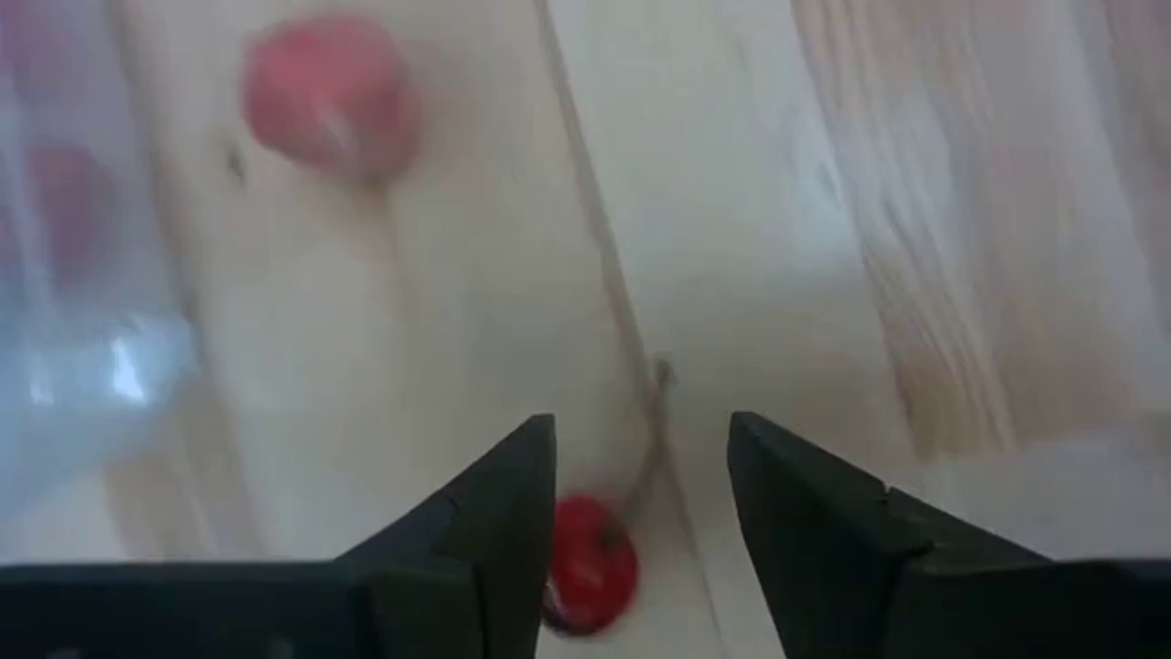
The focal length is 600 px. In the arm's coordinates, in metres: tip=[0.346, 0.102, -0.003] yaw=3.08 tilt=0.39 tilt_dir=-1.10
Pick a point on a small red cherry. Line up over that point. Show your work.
Small red cherry: at (590, 564)
Going straight down, the gripper lands at: (650, 427)
Offset right in the picture ≈ -0.010 m
Offset up in the picture ≈ -0.023 m
Picture right, in the arm's axes = (cos(yaw), sin(yaw)) = (cos(3.08), sin(3.08)) = (-0.998, 0.062)
Picture up, in the arm's axes = (-sin(yaw), cos(yaw)) = (-0.062, -0.998)
Move = offset right × picture right + offset up × picture up = -0.010 × (-0.998, 0.062) + (-0.023) × (-0.062, -0.998) = (0.011, 0.022) m
Target = tip + move = (0.346, 0.102) + (0.011, 0.022) = (0.357, 0.124) m
Length of the move = √(0.011² + 0.022²) = 0.025 m
Lined up before the move (within 0.02 m)? 0.025 ≥ 0.02, so no
